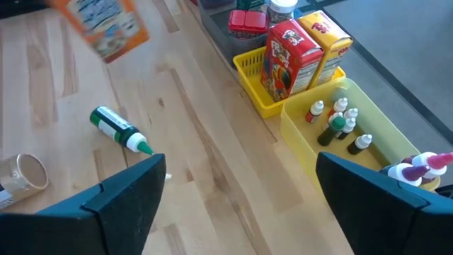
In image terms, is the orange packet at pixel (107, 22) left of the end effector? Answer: yes
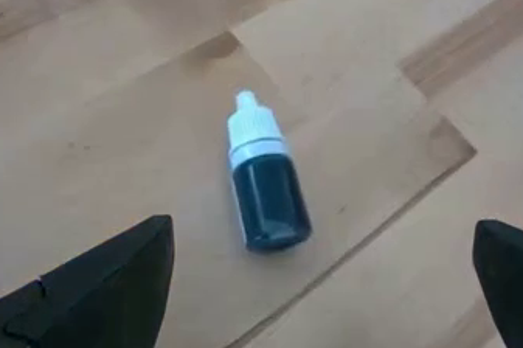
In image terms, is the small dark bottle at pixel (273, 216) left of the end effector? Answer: yes
